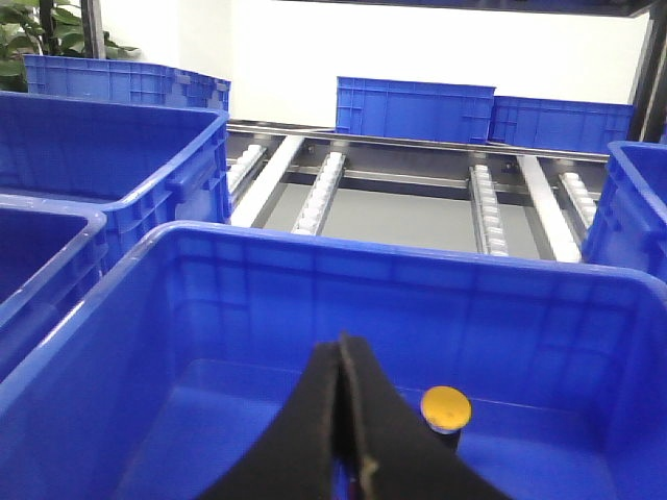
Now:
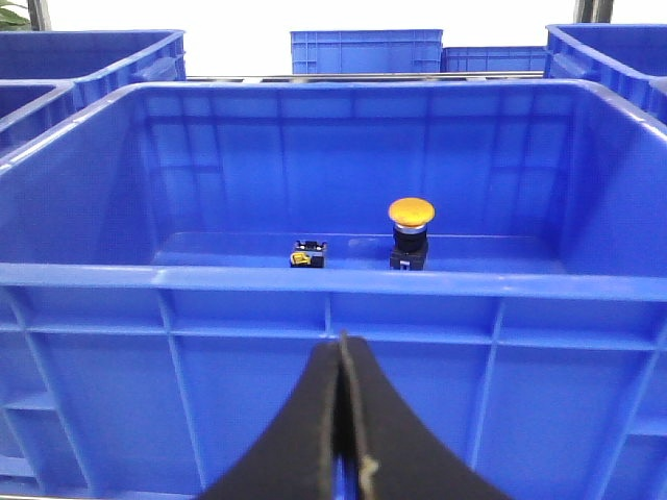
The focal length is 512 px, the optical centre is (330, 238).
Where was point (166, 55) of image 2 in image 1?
[207, 148]
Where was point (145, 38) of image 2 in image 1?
[188, 117]
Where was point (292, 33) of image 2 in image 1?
[339, 78]
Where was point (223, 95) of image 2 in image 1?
[257, 244]
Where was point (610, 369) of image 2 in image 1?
out of view
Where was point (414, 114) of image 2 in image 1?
[458, 285]
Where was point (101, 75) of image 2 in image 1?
[136, 199]
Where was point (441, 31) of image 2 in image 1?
[494, 88]
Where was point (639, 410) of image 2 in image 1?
out of view
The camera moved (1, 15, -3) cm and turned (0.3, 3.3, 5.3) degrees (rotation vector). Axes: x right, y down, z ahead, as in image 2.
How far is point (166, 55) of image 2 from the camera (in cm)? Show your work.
Same point in image 1: (207, 148)
Lens distortion: small
Without the rotation = (207, 148) rotated by (-0.3, -3.3, -5.3) degrees = (168, 163)
Shift in y = 163 − 55 = 108 px
Pixels from centre = 163 − 238 = -75 px
Depth = (focal length × move down − pixels from centre × move ahead) ÷ shift = (512 × 15 − (-75) × (-3)) ÷ 108 = (7680 − 225) ÷ 108 = 7455 ÷ 108 = 69.0 cm
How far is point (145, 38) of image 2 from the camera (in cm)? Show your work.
Same point in image 1: (188, 117)
Lens distortion: small
Without the rotation = (188, 117) rotated by (-0.3, -3.3, -5.3) degrees = (145, 133)
Shift in y = 133 − 38 = 95 px
Pixels from centre = 133 − 238 = -105 px
Depth = (focal length × move down − pixels from centre × move ahead) ÷ shift = (512 × 15 − (-105) × (-3)) ÷ 95 = (7680 − 315) ÷ 95 = 7365 ÷ 95 = 77.5 cm
